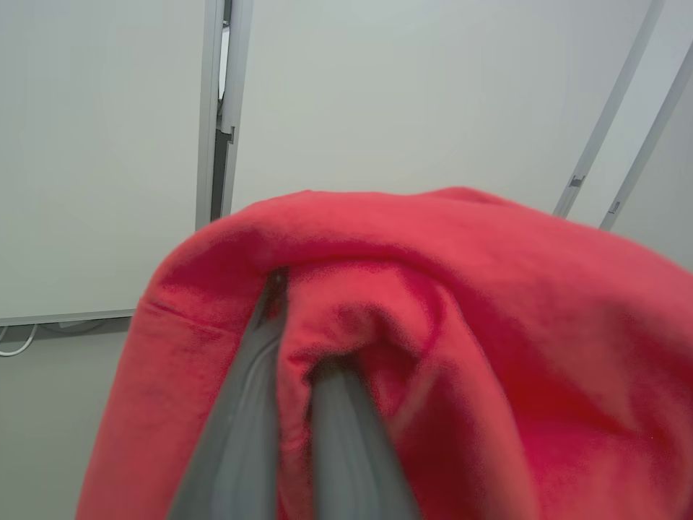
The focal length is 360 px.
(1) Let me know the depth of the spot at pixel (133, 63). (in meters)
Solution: 0.541m from the camera.
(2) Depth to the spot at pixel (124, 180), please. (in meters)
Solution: It's roughly 0.617m from the lens.
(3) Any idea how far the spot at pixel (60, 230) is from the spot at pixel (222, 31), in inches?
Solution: It's about 18.7in.
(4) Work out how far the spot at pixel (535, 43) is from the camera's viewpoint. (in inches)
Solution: Maybe 34.6in.
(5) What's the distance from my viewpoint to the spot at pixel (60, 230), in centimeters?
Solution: Close to 60.0cm.
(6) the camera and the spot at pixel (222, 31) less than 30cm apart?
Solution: nope
